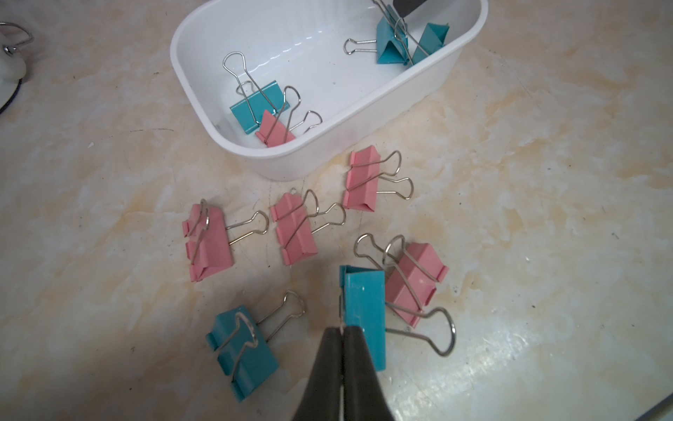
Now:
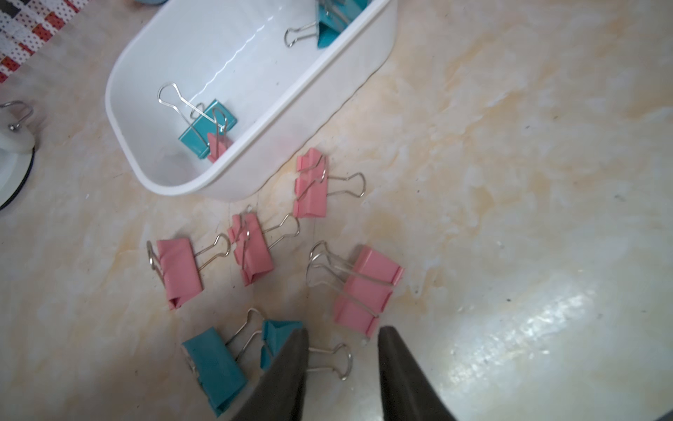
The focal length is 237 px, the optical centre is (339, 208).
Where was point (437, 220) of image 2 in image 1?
[476, 231]
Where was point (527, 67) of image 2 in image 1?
[549, 123]
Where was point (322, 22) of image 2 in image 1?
[391, 43]
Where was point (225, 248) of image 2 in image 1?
[263, 226]
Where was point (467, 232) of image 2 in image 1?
[501, 245]
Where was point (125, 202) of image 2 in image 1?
[143, 160]
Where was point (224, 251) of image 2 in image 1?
[261, 228]
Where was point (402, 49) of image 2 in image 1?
[451, 84]
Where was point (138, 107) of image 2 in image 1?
[197, 66]
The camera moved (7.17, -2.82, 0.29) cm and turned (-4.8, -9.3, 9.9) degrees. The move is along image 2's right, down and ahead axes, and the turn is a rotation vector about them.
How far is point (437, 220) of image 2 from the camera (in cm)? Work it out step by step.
Match in image 1: (476, 231)
Lens distortion: small
With the camera's turn undone = (476, 231) rotated by (4.8, 9.3, -9.9) degrees = (533, 182)
Parallax in x = 533 - 437 = 96 px
Pixels from centre = 533 - 339 = 194 px
Depth = (focal length · move right - pixels from centre · move ahead) / parallax = (237 · 7.17 - 194 · 0.29) / 96 = (1699.29 - 56.26) / 96 = 1643.03 / 96 = 17.1 cm
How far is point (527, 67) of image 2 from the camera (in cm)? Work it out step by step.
Match in image 1: (549, 123)
Lens distortion: small, but non-square pixels can throw off triangulation
Depth ≈ 17.8 cm
